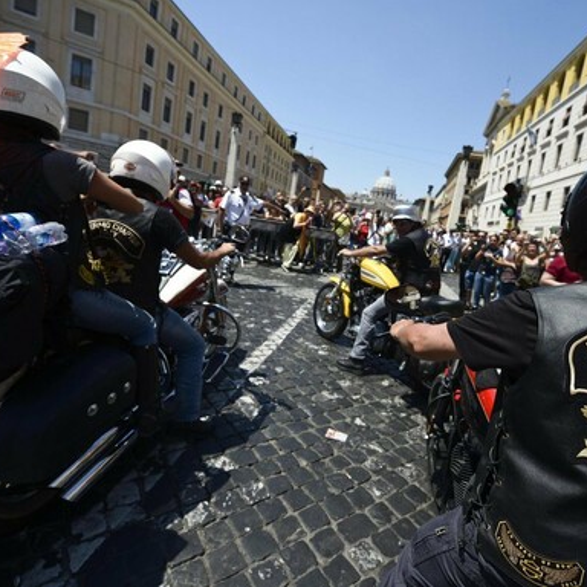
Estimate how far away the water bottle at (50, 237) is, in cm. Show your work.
Endpoints: (27, 238), (65, 229)
Actual size ~ 15.2 cm
Size in the image = sqrt((65 - 27)**2 + (238 - 229)**2) = 39 px
Focal length ~ 420 px
Depth = focal length * actual size / size in the image = 420 * 15.2 / 39 = 163.7 cm
